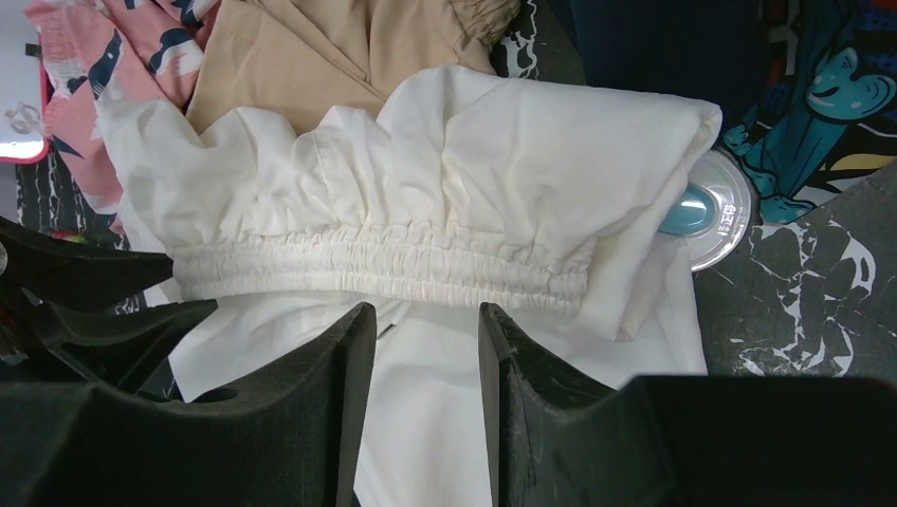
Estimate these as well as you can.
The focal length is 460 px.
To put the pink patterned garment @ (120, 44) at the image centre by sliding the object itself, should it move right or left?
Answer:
Right.
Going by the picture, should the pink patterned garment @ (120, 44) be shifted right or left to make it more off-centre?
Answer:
Left.
